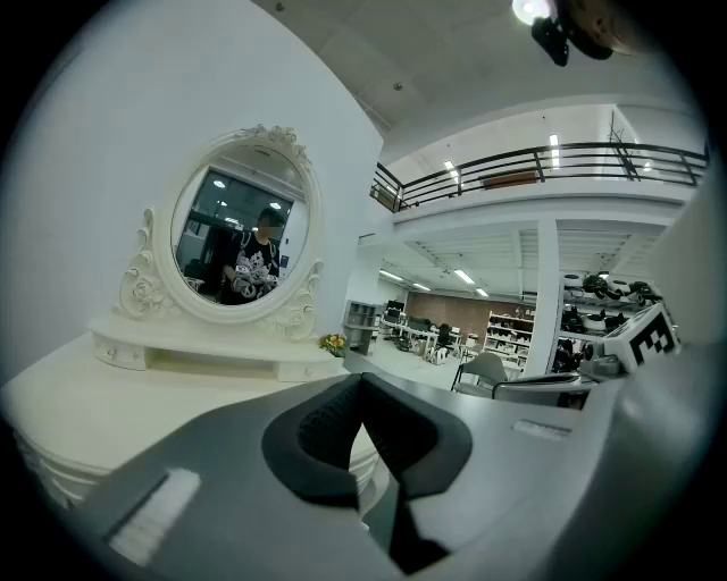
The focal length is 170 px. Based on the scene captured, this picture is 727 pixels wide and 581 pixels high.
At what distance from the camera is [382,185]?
2.95m

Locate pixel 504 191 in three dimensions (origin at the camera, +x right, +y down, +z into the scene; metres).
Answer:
(1.856, -1.306, 1.701)

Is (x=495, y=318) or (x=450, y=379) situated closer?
(x=450, y=379)

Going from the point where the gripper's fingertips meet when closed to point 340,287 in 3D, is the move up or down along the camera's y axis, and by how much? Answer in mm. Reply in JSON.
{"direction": "up", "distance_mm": 62}

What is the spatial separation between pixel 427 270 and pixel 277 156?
4580mm

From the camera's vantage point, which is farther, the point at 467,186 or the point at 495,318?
the point at 495,318

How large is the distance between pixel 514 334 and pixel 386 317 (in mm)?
4540

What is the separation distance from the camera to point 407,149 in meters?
3.34

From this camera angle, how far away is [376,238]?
149.32 inches

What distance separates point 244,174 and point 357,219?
495mm

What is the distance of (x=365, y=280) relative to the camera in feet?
14.87

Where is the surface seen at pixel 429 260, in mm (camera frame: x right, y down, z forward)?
(1585, -710, 3963)

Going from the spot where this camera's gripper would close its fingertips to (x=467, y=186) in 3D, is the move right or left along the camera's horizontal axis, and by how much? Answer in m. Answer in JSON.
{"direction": "right", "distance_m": 1.796}

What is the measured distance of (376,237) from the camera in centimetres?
379.5

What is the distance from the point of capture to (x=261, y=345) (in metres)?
0.48

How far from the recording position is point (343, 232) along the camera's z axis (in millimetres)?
718

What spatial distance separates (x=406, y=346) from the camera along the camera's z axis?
16.777 ft

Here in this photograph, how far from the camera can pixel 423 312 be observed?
5.59m

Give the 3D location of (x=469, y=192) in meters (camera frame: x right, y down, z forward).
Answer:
(1.797, -1.667, 2.426)

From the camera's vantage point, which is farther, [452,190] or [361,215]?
[452,190]

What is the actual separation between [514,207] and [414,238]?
1728mm

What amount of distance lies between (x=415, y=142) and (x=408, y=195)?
1455 millimetres

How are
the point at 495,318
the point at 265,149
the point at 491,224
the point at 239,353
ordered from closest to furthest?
the point at 239,353, the point at 265,149, the point at 491,224, the point at 495,318

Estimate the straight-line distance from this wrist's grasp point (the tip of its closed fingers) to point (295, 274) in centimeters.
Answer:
52.7

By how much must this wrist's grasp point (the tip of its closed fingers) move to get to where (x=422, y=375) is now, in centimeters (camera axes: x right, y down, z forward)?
(124.0, 180.2, 327.7)

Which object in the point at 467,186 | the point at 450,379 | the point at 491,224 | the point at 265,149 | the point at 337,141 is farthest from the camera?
the point at 450,379

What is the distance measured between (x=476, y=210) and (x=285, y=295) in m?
2.67
